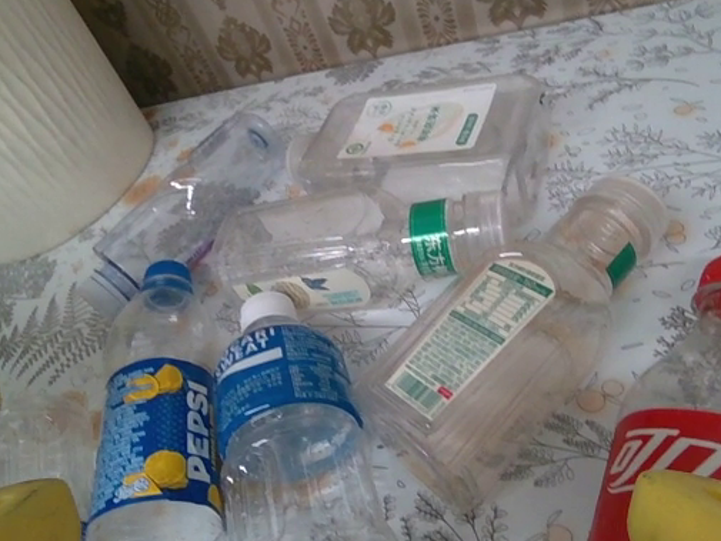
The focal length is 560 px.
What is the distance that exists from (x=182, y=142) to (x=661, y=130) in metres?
0.422

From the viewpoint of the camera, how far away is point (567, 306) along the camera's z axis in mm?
215

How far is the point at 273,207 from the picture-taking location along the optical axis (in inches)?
12.67

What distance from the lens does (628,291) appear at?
27.1 cm

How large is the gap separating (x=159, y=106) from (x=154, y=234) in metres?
0.280

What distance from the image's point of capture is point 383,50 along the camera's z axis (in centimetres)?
55.6

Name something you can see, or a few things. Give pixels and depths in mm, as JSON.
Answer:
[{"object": "Pepsi bottle", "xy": [157, 433], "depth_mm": 243}, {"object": "red-capped bottle", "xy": [714, 404], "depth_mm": 166}, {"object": "squarish bottle", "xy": [421, 133], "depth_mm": 329}, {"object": "white-capped bottle", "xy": [293, 447], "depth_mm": 212}]

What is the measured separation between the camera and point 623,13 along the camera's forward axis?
0.429 m

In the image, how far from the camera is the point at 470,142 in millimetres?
303

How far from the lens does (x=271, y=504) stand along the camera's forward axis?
197 millimetres

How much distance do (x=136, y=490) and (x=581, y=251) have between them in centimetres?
21.2

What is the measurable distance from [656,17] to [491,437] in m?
0.359

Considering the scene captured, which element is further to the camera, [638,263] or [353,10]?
[353,10]

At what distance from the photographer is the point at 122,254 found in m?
0.401

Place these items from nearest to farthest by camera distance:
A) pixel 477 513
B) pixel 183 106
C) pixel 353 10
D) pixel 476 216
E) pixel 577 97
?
1. pixel 477 513
2. pixel 476 216
3. pixel 577 97
4. pixel 353 10
5. pixel 183 106

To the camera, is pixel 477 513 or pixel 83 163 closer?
pixel 477 513

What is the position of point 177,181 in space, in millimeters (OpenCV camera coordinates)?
(-145, -70, 442)

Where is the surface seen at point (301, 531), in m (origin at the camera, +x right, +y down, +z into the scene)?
(-0.020, 0.090, 0.187)
